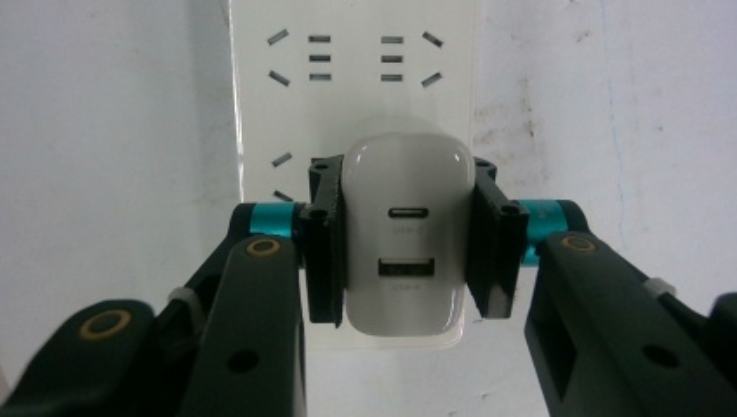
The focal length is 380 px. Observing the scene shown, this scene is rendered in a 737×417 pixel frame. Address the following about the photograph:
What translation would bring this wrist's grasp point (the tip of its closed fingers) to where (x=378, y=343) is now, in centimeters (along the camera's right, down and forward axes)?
(-0.5, 4.7, 3.6)

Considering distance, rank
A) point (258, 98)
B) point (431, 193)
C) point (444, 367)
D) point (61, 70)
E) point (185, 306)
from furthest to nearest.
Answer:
point (444, 367) > point (61, 70) > point (258, 98) > point (431, 193) > point (185, 306)

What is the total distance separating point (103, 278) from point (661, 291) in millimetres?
203

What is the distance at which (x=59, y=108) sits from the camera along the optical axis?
0.517 feet

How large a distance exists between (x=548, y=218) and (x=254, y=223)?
67mm

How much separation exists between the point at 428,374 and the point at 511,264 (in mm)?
125

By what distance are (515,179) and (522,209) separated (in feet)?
0.316

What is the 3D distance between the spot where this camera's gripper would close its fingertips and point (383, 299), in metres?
0.021

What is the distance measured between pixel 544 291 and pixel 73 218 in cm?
18.9

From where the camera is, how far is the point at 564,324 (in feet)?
0.208

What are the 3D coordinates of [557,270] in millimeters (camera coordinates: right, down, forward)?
(34, 11, 68)

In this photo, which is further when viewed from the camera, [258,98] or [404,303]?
[258,98]

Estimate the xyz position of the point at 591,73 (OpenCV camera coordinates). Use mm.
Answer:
(100, -60, 167)

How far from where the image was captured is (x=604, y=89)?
16.9cm

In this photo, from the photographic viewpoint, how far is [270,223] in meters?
0.085

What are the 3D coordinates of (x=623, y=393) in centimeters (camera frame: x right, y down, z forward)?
(3.1, 2.3, 4.6)

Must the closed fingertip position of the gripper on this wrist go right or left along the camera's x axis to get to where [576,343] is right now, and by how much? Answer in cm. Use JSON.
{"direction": "right", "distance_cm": 2.4}

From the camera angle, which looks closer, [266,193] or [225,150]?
[266,193]

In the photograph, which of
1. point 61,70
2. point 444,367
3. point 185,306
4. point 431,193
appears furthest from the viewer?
point 444,367

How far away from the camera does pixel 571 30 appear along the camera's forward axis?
163 mm

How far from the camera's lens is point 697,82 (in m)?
0.170

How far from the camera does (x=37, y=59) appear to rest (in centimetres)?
15.4

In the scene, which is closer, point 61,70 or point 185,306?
point 185,306

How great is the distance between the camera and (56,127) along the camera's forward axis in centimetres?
15.9

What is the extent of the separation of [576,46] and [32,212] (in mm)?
250

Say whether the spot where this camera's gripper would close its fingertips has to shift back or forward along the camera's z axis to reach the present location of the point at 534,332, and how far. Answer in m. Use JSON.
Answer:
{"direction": "back", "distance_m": 0.035}

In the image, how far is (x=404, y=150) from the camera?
0.095 meters
